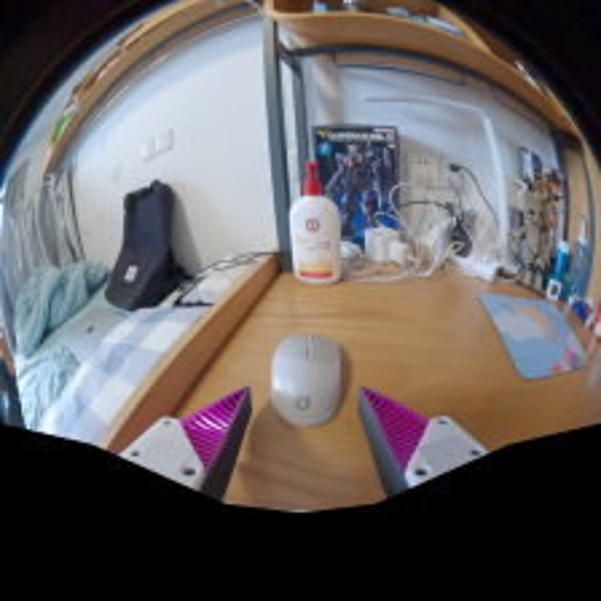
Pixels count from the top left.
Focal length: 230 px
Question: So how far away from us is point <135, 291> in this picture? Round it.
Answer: 25 inches

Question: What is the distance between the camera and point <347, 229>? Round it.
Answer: 21 inches

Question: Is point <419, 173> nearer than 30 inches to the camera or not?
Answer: yes

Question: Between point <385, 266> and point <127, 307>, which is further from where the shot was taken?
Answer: point <127, 307>

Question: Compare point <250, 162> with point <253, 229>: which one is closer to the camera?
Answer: point <250, 162>

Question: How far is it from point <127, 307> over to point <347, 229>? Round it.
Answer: 29 inches

